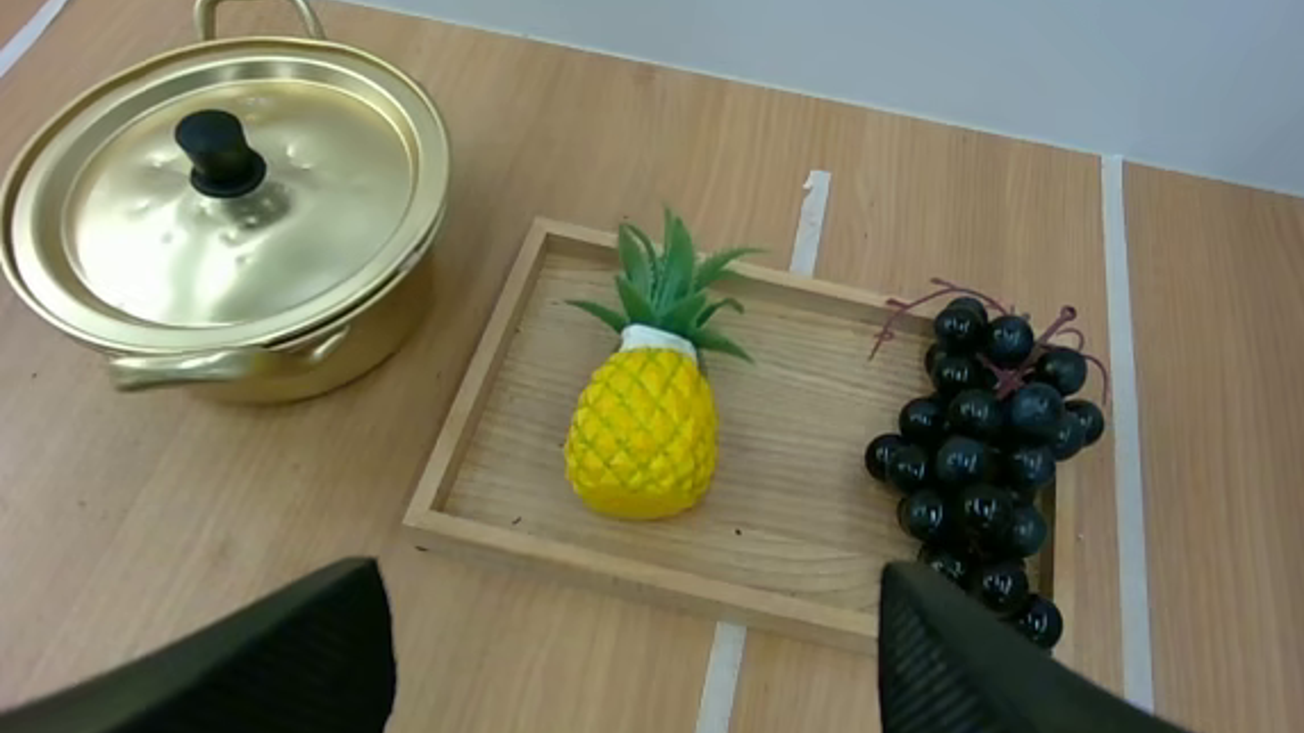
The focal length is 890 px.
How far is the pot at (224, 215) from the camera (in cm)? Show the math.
Physical size ≈ 16.9 cm
Opposite edges: (104, 354), (392, 66)
Size in pixels = √((392 − 104)² + (354 − 66)²) = 407 px
Depth = focal length × physical size / size in pixels = 890 × 16.9 / 407 = 37.0 cm
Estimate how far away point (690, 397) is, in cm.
33.8
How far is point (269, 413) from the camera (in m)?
0.39
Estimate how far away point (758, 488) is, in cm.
37.8
